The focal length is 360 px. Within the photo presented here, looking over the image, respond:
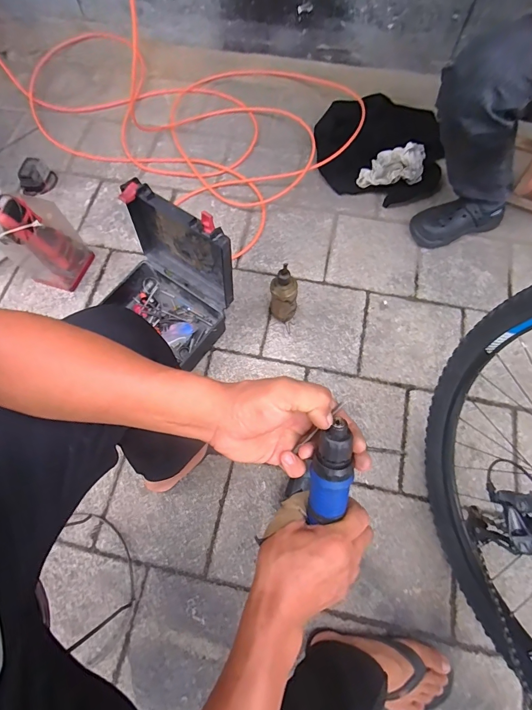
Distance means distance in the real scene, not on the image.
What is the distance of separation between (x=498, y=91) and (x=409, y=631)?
102.0 cm

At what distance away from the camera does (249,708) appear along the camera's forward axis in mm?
284

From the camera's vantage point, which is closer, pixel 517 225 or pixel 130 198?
pixel 130 198

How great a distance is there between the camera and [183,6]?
1.192 m

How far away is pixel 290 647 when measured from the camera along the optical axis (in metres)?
0.323

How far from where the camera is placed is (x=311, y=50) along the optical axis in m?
1.270

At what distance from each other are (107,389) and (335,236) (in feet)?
2.858

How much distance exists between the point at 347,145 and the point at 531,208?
55.9cm

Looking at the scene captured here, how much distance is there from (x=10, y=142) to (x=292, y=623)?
1.530 metres

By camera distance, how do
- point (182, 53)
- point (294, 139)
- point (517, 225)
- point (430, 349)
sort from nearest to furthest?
point (430, 349) < point (517, 225) < point (294, 139) < point (182, 53)

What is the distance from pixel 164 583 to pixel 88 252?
0.863 metres

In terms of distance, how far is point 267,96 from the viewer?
4.079 feet

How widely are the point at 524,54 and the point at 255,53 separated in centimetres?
102.9

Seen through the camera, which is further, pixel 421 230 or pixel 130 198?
pixel 421 230

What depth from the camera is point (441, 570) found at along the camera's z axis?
2.406ft

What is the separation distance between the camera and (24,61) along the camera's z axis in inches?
51.21

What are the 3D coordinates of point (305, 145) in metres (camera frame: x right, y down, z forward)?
(0.126, -0.668, 1.134)

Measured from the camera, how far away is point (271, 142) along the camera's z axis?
1.155 m

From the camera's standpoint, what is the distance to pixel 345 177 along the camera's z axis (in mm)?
1064

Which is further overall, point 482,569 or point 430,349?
point 430,349

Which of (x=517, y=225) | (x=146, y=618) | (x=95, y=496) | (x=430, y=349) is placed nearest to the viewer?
(x=146, y=618)

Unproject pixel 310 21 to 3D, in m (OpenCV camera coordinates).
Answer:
(0.147, -1.112, 1.186)

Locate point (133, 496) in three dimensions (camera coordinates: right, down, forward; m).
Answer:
(-0.297, 0.319, 0.801)
